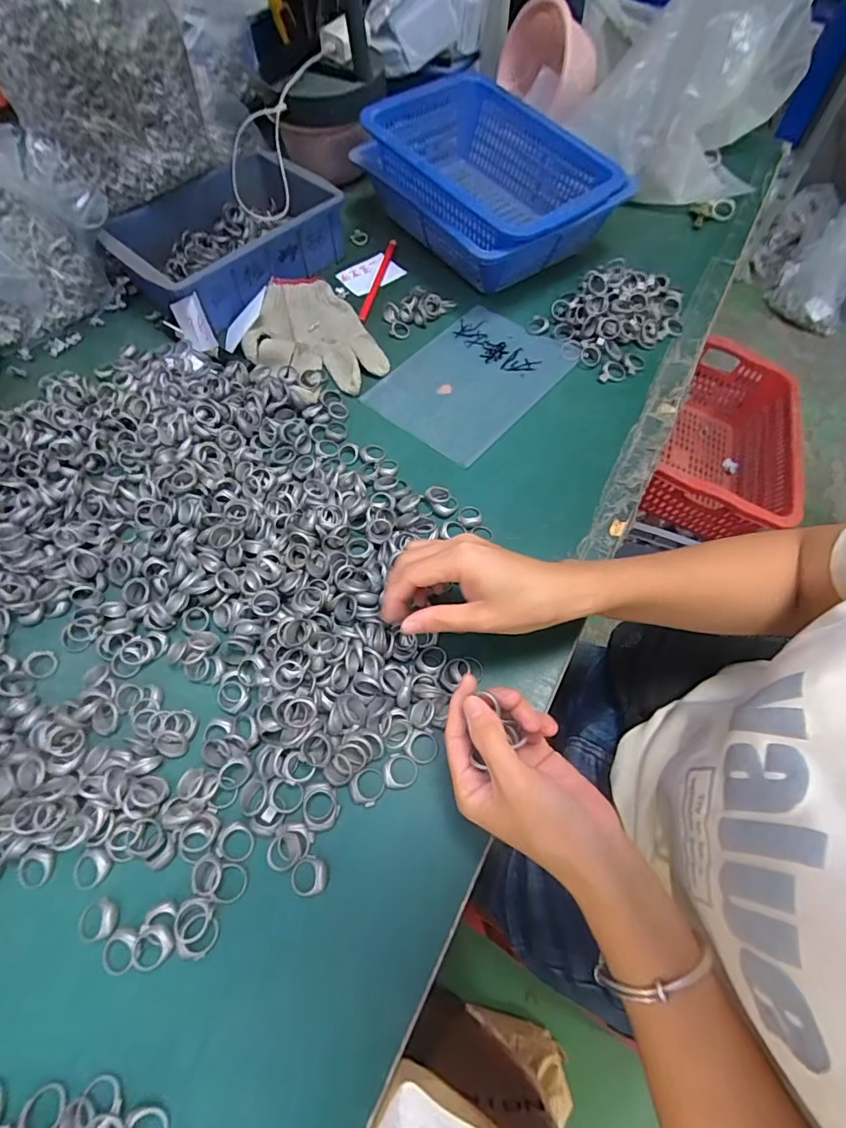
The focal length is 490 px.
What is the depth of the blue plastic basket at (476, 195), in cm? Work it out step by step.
Endpoints: (385, 97), (573, 254)
Real span ≈ 29.2 cm
Span in the image = sqrt((573 - 385)^2 + (254 - 97)^2) = 245 px
Depth = focal length * real span / span in the image = 490 * 29.2 / 245 = 58.4 cm
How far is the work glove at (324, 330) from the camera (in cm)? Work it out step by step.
Endpoints: (252, 325), (390, 370)
Real span ≈ 16.1 cm
Span in the image = sqrt((390 - 252)^2 + (370 - 325)^2) = 145 px
Depth = focal length * real span / span in the image = 490 * 16.1 / 145 = 54.4 cm
